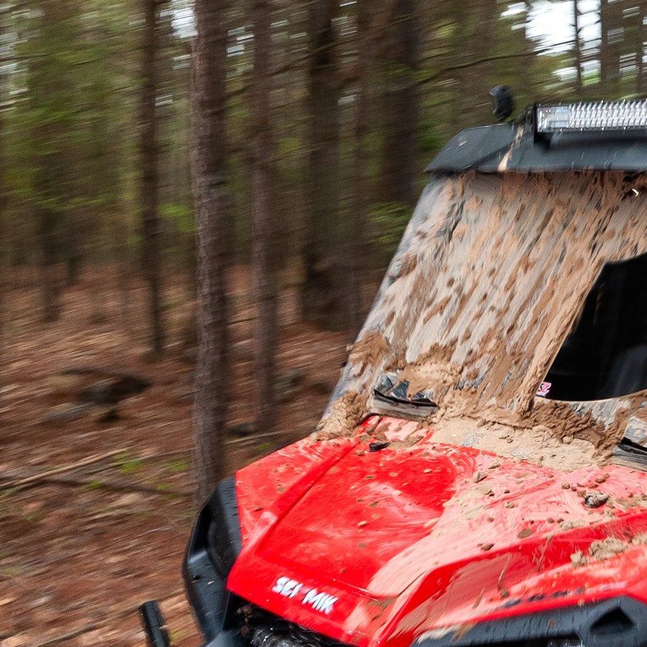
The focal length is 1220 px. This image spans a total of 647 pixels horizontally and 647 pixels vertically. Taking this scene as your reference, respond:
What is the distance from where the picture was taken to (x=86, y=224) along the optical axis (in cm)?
2139

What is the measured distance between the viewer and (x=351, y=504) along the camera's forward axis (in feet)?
9.82

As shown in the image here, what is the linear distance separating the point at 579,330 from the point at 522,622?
122cm

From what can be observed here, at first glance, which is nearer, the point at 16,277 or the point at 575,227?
the point at 575,227

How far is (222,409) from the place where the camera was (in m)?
7.11

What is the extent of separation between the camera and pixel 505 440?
125 inches

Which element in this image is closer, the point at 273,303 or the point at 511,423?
the point at 511,423

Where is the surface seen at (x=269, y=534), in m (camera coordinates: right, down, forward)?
(-0.13, 0.52, 3.02)

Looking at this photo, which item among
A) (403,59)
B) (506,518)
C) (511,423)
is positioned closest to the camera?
(506,518)

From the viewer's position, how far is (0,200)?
13.1 m

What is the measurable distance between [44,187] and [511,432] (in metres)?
10.6

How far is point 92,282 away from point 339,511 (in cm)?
2482

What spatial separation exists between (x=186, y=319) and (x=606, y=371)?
1323 cm

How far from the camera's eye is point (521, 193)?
11.6 feet

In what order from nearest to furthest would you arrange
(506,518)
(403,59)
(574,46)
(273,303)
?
(506,518) < (273,303) < (403,59) < (574,46)

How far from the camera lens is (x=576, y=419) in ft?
10.2

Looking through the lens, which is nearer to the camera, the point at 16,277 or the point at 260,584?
the point at 260,584

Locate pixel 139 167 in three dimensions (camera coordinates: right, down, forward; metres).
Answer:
(-2.17, -1.86, 15.03)

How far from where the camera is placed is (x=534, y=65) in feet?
44.2

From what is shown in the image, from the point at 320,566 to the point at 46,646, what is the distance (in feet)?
13.5

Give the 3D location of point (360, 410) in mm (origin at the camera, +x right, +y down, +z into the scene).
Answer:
(114, 258, 3627)

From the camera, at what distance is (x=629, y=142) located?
3.22m

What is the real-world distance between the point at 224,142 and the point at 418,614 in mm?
4485
